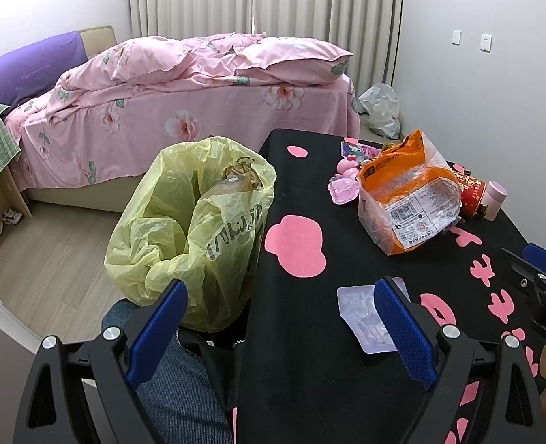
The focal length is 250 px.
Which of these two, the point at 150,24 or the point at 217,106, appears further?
the point at 150,24

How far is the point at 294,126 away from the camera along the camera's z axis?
0.657m

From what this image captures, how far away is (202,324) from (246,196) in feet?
0.550

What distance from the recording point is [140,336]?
70mm

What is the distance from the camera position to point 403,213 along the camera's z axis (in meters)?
0.285

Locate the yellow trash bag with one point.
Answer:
[185, 236]

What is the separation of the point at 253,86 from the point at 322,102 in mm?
188

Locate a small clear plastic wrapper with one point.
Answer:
[357,314]

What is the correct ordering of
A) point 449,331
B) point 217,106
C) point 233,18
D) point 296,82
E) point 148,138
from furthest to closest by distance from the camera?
point 233,18, point 148,138, point 217,106, point 296,82, point 449,331

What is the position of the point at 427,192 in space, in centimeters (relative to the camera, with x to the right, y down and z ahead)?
(19.9, -3.7, 27.6)

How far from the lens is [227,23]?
1800 mm

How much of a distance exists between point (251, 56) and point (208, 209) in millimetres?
514

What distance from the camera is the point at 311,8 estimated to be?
1619mm

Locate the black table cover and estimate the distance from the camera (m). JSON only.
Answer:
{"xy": [322, 382], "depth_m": 0.160}

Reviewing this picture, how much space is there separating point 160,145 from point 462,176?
2.723ft

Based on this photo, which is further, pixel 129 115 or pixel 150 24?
pixel 150 24

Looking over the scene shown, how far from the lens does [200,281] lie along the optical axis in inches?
10.17

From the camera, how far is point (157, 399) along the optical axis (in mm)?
177

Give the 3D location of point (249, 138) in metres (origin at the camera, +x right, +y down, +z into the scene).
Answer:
(-0.068, -0.242, 0.696)

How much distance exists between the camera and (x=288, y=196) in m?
0.329
